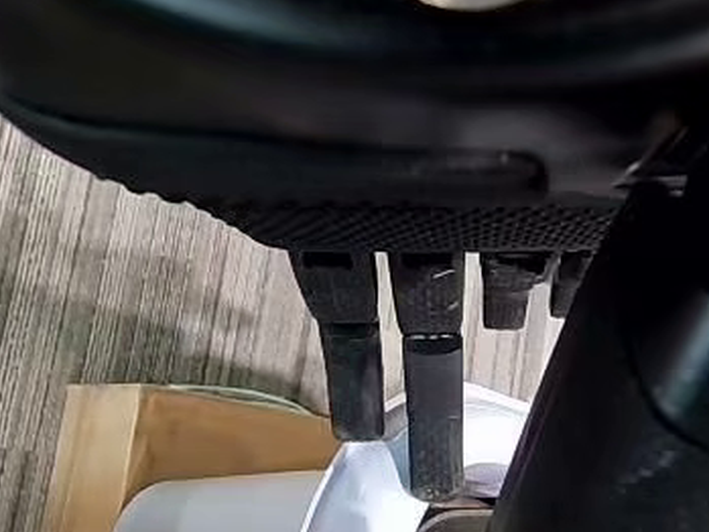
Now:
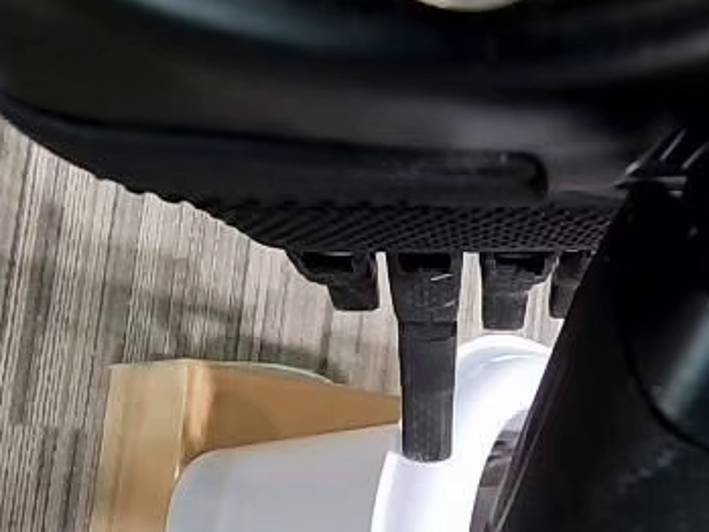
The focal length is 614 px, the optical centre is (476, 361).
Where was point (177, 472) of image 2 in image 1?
[121, 505]
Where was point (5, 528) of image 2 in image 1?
out of view
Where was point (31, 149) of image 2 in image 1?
out of view
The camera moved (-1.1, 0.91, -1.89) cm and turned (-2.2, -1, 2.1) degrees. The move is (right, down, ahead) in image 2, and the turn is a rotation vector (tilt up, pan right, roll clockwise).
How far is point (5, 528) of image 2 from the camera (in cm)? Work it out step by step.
Match in image 1: out of view, so can't triangulate
Depth ≈ 48.0 cm
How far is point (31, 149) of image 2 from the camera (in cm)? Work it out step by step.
Match in image 1: out of view, so can't triangulate
Depth ≈ 49.0 cm
